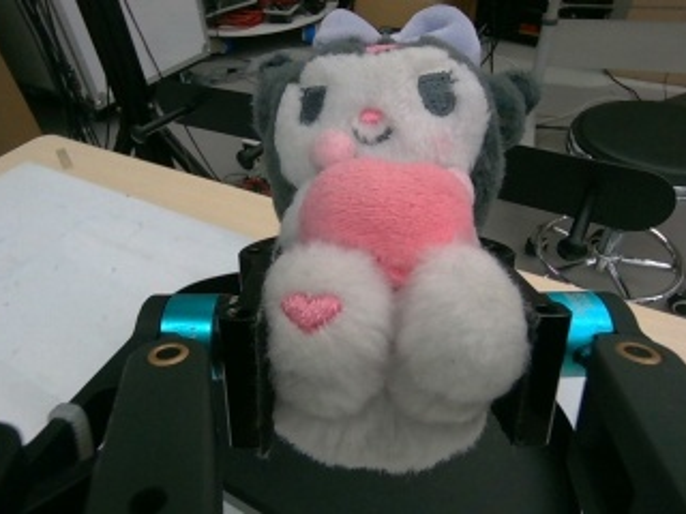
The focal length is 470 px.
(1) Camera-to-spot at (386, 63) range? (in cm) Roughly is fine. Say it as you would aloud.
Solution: eight centimetres
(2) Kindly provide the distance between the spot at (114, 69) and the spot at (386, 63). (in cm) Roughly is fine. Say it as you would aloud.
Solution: one hundred fifty centimetres
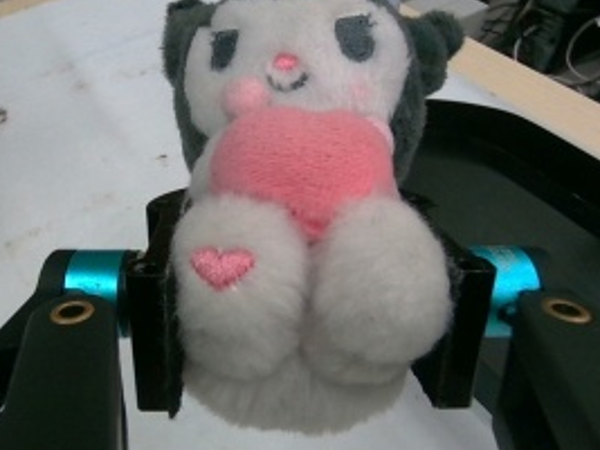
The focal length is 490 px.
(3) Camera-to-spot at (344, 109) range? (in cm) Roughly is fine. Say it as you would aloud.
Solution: eight centimetres
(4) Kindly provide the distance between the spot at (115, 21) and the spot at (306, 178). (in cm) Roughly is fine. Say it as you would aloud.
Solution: forty-nine centimetres
